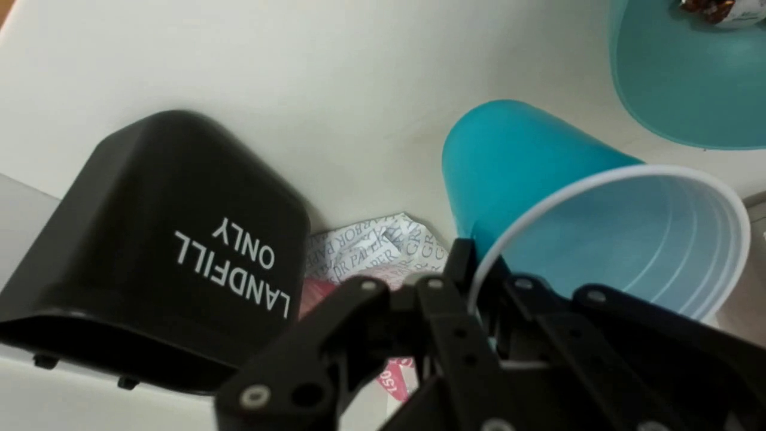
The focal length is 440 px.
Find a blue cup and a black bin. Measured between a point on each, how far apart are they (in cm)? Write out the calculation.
Blue cup: pixel (629, 225), depth ≈ 18.7 cm
Black bin: pixel (150, 294), depth ≈ 25.5 cm
Gap across the image ≈ 24.4 cm
Depth gap = 25.5 − 18.7 = 6.8 cm
Total distance = √(gap across the image² + depth gap²) = √(24.4² + 6.8²) = 25.3 cm
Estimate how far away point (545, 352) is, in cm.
9.7
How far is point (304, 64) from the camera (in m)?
0.290
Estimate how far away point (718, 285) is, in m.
0.159
